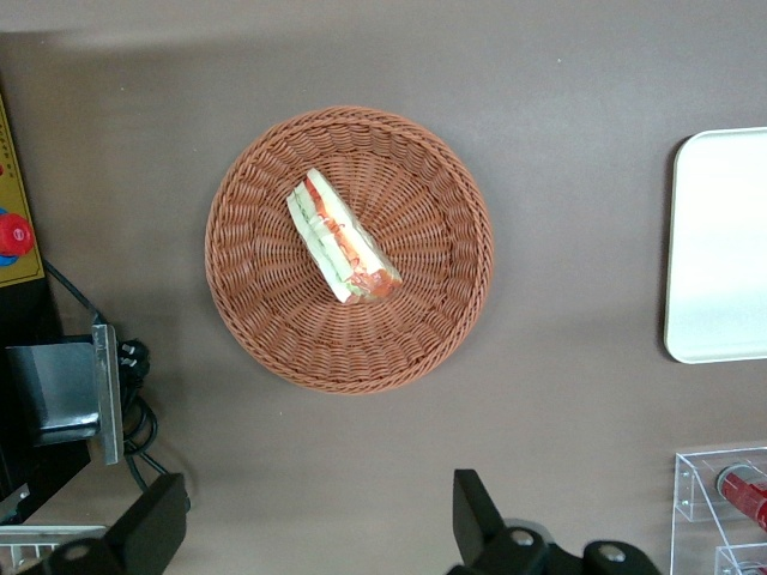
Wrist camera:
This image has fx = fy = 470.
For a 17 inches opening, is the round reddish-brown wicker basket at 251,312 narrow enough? yes
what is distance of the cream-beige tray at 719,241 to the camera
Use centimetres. about 52.6 centimetres
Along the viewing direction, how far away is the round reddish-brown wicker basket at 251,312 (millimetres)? about 503 millimetres
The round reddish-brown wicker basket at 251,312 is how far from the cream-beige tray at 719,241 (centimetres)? about 53.3 centimetres
